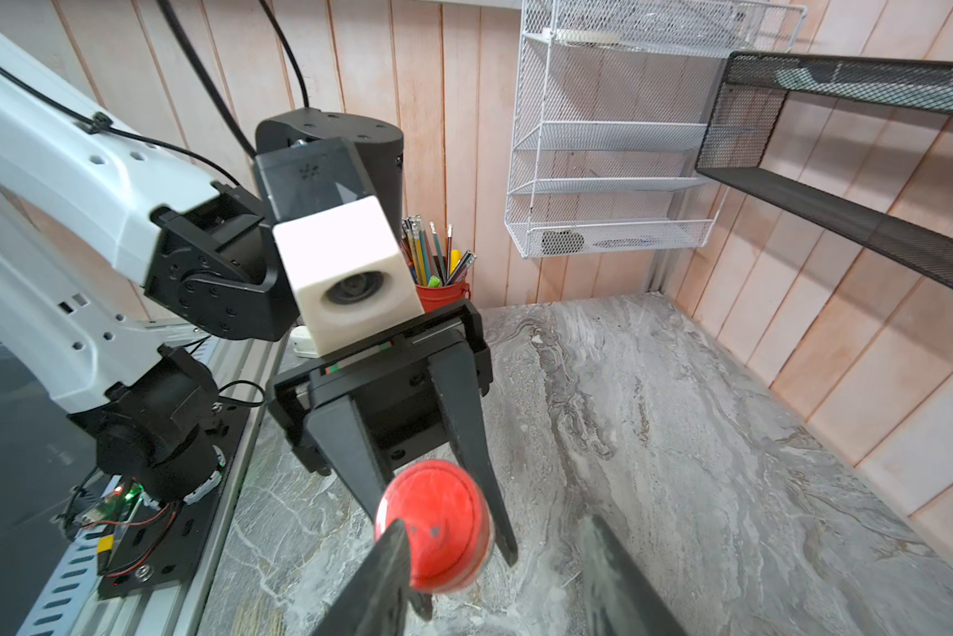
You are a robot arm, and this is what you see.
**Question:** Say whether the red lid at (434, 496) is less than 6 cm from the pincer tips. True or false?
**Answer:** true

